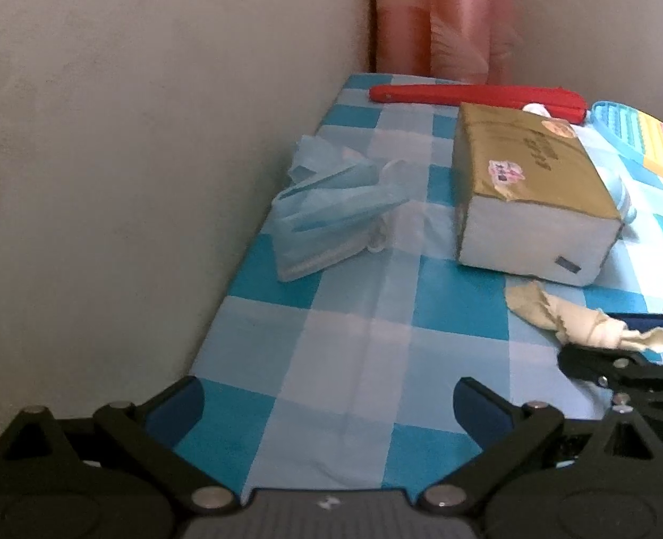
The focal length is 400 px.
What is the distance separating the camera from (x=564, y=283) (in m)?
0.224

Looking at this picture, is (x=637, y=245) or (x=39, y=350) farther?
(x=637, y=245)

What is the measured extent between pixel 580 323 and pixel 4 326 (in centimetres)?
24.4

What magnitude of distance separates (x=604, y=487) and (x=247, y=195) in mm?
241

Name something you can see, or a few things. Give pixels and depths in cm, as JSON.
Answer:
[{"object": "pink curtain", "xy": [445, 3], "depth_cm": 46.8}, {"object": "table", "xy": [386, 153], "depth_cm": 34.1}, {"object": "checked tablecloth", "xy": [348, 345], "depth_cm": 20.5}, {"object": "plain wall", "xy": [94, 116], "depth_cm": 11.1}]

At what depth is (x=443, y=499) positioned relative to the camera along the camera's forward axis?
5.6 cm

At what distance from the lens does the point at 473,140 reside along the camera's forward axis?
0.767 ft

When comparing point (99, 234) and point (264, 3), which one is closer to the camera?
point (99, 234)

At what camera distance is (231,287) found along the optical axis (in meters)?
0.239

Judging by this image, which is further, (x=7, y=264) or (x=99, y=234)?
(x=99, y=234)

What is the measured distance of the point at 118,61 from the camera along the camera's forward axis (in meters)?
0.114

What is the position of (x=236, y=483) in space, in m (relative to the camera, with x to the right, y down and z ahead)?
(-0.042, 0.094, 0.153)

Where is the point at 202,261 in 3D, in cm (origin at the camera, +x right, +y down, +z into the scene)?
(-7.0, -0.5, 20.6)

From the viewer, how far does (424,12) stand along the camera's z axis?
20.83 inches

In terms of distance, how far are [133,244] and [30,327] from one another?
0.059 m

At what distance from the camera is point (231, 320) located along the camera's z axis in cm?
22.0

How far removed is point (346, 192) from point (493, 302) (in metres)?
0.108

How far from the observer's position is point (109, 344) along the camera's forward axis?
0.137 m
